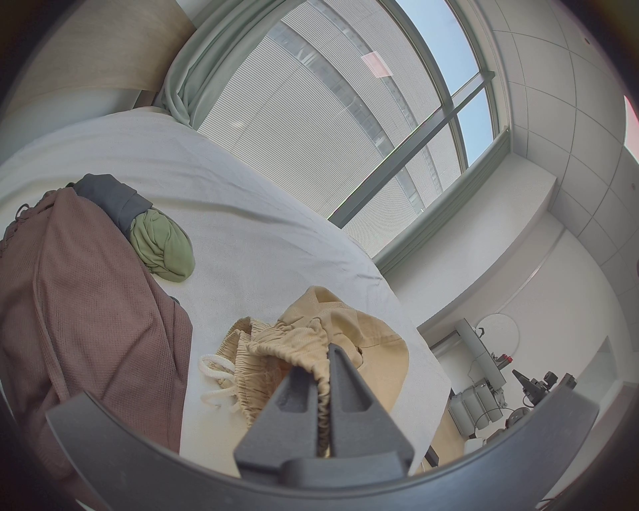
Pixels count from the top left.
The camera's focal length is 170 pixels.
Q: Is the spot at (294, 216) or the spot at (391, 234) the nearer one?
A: The spot at (294, 216).
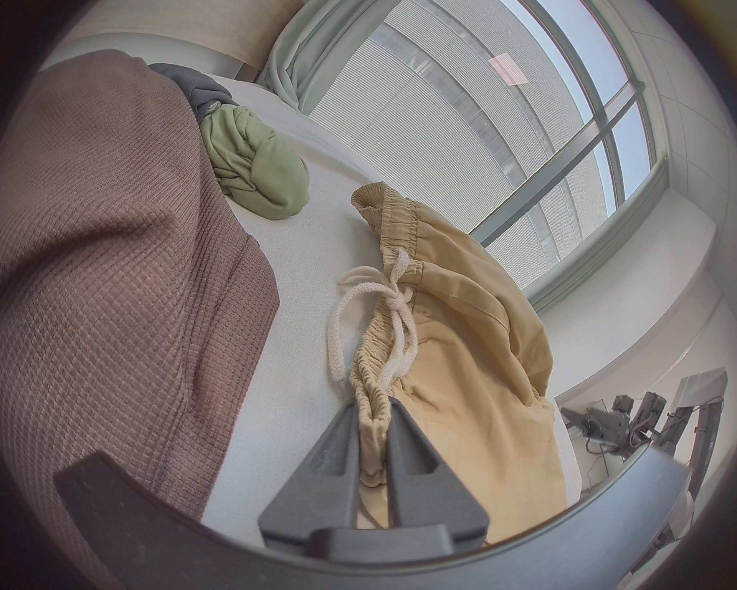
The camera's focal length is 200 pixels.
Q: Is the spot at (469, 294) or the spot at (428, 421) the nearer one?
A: The spot at (428, 421).
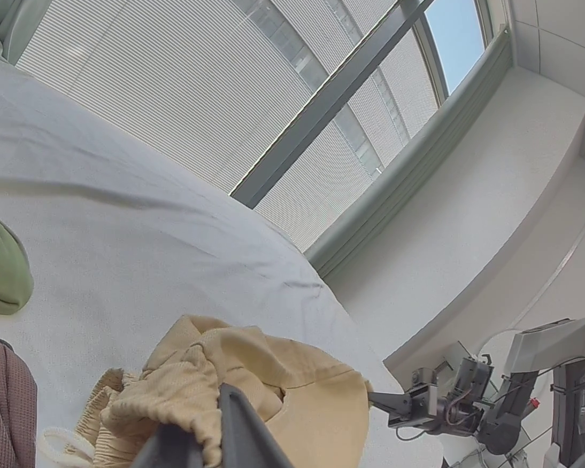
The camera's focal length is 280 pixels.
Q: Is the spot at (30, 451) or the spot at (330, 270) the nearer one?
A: The spot at (30, 451).
